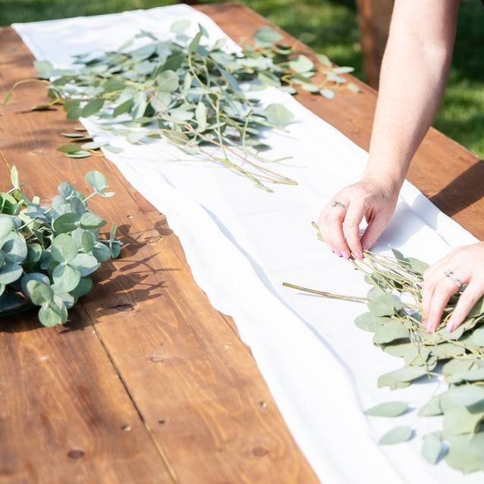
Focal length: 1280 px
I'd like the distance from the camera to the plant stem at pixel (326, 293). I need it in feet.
The depth is 4.3 ft.
